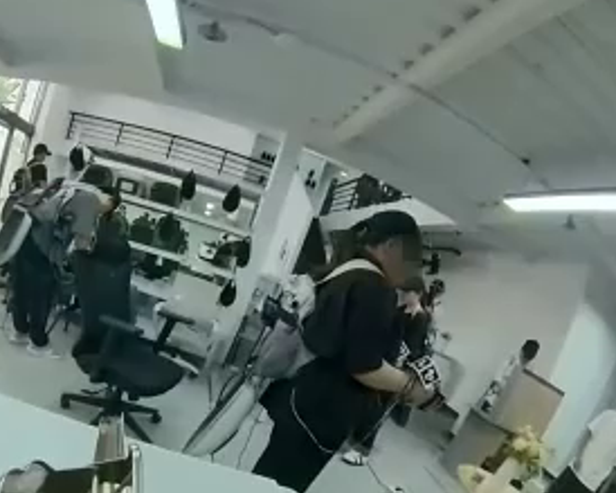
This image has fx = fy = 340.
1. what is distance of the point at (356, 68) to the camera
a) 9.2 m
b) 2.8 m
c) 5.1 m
b
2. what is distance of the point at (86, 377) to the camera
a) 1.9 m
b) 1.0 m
a
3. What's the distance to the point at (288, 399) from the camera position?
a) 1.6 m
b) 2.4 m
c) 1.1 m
c
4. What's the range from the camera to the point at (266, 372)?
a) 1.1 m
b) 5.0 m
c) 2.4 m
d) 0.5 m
a
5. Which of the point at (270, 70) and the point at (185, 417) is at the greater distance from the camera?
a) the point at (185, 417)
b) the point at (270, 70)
b
